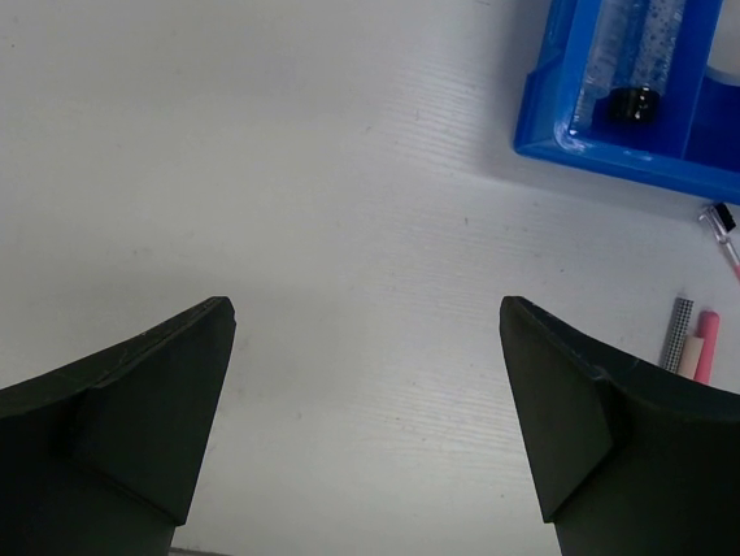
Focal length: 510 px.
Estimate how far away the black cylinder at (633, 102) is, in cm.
32.1
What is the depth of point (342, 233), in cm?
35.2
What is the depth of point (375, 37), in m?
0.34
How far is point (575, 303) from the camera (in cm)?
37.0
